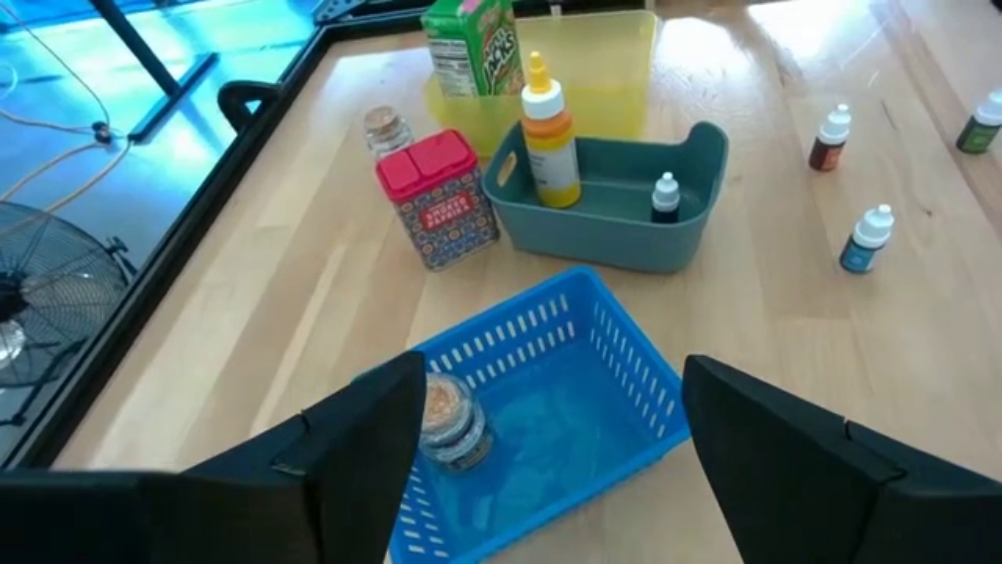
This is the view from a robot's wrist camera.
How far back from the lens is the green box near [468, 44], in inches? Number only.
15.2

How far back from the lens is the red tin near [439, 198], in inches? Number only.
13.6

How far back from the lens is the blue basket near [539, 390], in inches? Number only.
12.2

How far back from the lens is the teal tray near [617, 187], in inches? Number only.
15.8

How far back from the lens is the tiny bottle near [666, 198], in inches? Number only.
13.4

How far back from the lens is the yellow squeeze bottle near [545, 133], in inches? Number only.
13.6

